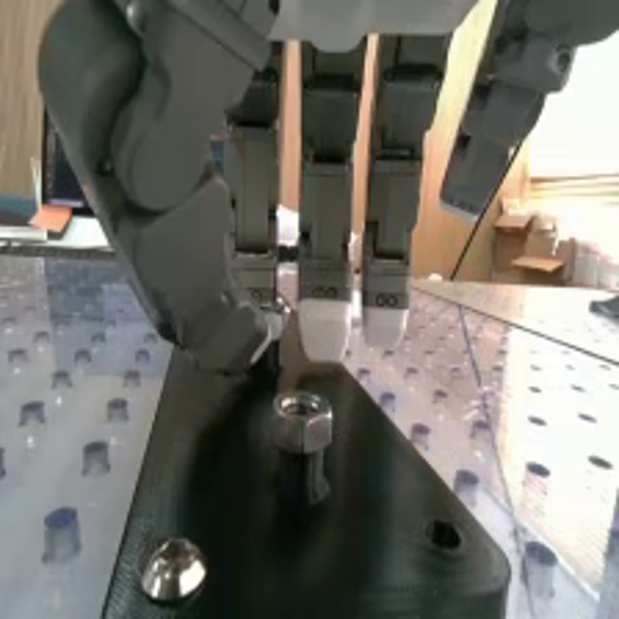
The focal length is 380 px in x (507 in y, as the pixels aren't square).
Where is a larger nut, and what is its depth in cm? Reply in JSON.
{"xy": [305, 421], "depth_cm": 7.6}
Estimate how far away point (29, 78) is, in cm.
235.9
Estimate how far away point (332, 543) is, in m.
0.070
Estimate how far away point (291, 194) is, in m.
2.634
